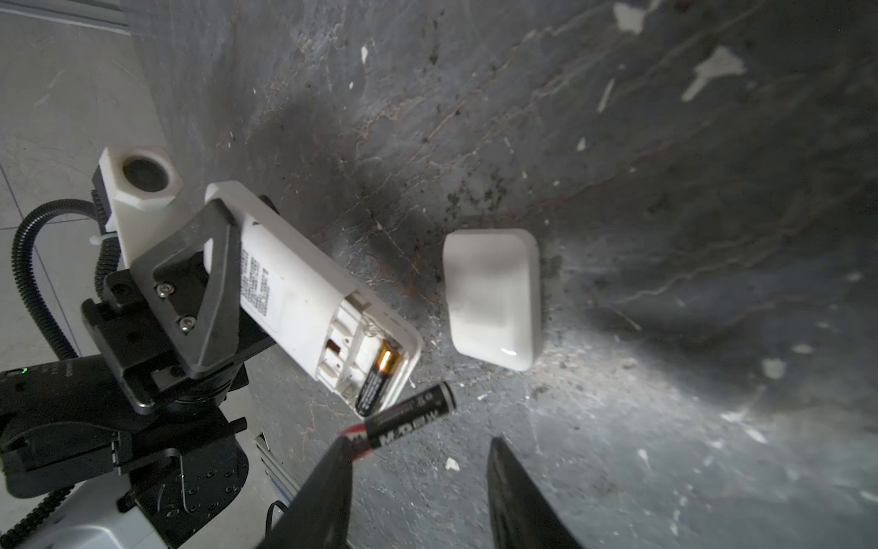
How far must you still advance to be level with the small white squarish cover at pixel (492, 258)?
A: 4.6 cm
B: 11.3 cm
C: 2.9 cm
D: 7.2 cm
A
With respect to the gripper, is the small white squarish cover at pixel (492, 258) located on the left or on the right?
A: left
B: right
B
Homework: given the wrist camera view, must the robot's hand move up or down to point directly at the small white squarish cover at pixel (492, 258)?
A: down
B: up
B
